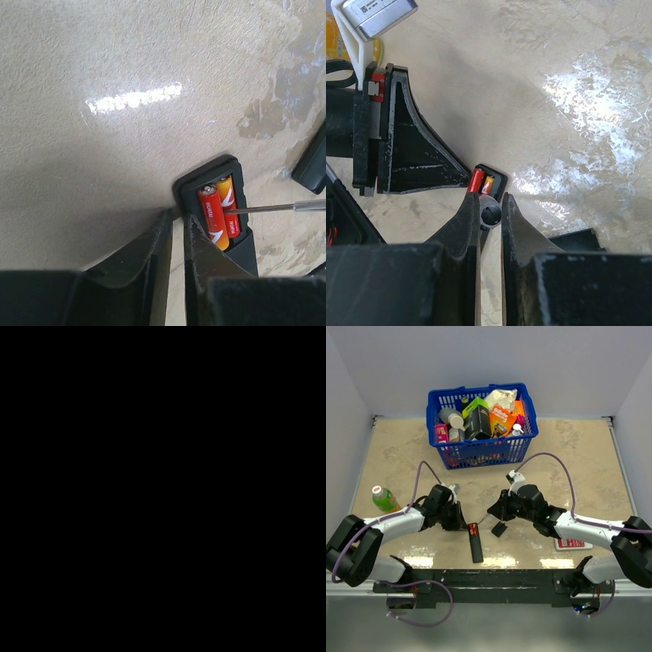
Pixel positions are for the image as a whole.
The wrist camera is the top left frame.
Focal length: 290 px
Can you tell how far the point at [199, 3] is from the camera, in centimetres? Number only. 11.3
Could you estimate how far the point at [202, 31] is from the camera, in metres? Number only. 0.119
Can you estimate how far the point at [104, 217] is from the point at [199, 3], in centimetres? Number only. 10.0
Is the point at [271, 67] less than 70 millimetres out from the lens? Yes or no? no
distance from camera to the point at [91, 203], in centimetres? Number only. 12.8
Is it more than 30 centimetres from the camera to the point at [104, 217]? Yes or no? no
